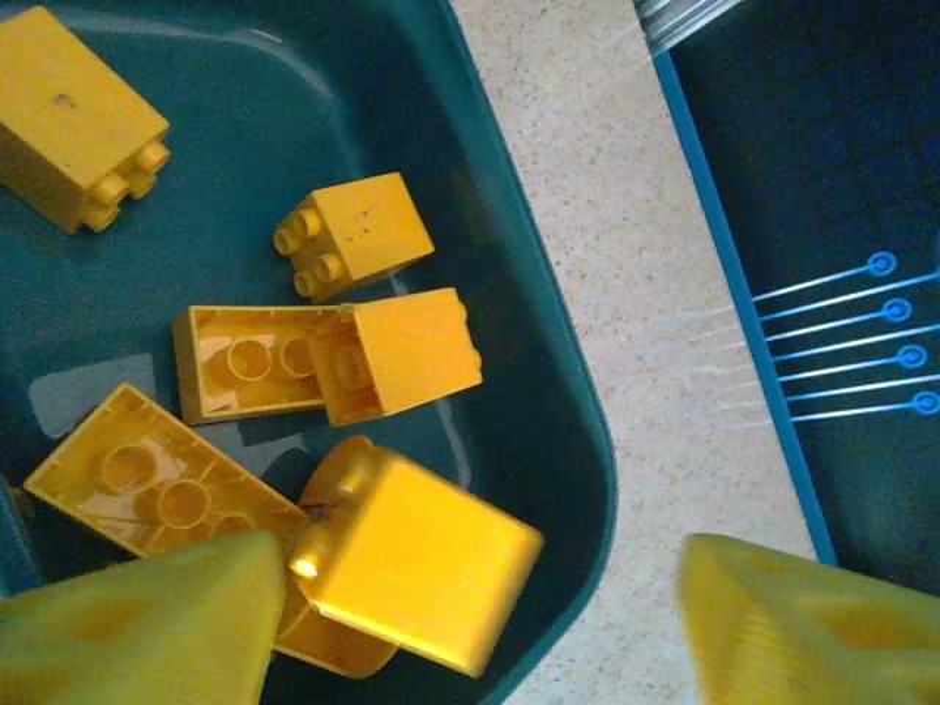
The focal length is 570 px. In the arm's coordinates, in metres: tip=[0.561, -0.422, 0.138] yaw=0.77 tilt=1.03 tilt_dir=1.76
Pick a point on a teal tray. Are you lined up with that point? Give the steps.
Teal tray: pixel (566, 442)
Where the gripper would land, going straight down: (367, 558)
Error right in the picture ≈ 0.096 m
Error up in the picture ≈ 0.039 m
Picture right, in the arm's axes = (cos(yaw), sin(yaw)) = (cos(0.77), sin(0.77)) = (0.718, 0.696)
Picture up, in the arm's axes = (-sin(yaw), cos(yaw)) = (-0.696, 0.718)
Move = error right * picture right + error up * picture up = 0.096 * (0.718, 0.696) + 0.039 * (-0.696, 0.718) = (0.042, 0.095) m
New position = tip + move = (0.561, -0.422) + (0.042, 0.095) = (0.603, -0.327) m
Distance to move = sqrt(0.042^2 + 0.095^2) = 0.104 m
Lined up (within 0.02 m)? 0.104 >= 0.02, so no
